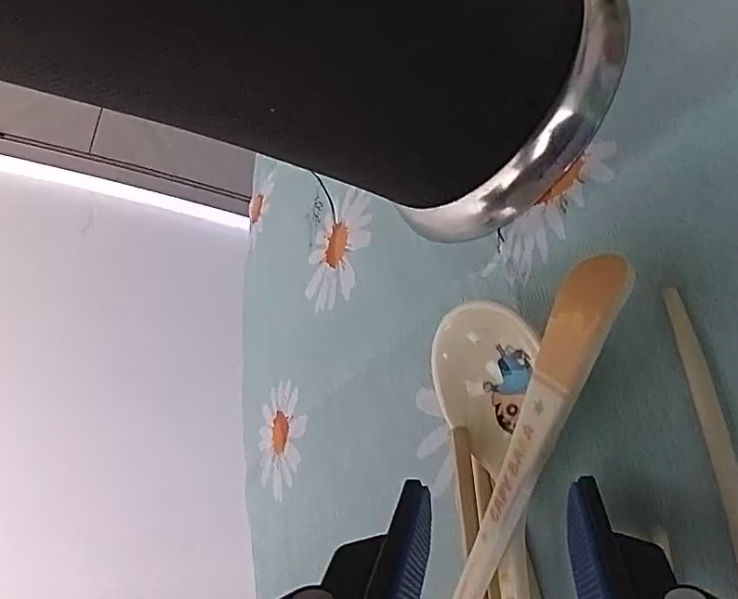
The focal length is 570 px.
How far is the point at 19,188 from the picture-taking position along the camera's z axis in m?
1.384

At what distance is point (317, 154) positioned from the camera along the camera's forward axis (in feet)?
0.529

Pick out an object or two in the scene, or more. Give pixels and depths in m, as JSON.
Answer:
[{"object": "cream spoon", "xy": [501, 513], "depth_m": 0.123}]

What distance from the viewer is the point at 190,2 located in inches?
4.33

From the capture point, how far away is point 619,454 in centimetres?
11.7

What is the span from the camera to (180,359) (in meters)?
1.447

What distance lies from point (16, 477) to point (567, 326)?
134.5 cm

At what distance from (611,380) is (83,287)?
59.19 inches

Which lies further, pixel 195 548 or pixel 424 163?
pixel 195 548

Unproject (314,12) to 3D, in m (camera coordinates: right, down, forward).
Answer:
(-0.015, -0.065, 0.119)

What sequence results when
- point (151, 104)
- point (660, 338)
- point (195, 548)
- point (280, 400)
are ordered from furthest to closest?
point (195, 548) > point (280, 400) > point (151, 104) > point (660, 338)

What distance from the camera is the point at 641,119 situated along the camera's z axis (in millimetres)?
132

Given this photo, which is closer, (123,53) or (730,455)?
(730,455)

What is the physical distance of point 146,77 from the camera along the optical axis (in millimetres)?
127

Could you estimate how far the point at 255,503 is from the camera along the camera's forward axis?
303 mm

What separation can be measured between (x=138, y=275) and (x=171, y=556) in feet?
2.403

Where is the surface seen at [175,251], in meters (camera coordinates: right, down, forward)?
(-0.564, -0.145, 1.584)

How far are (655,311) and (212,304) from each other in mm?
1541
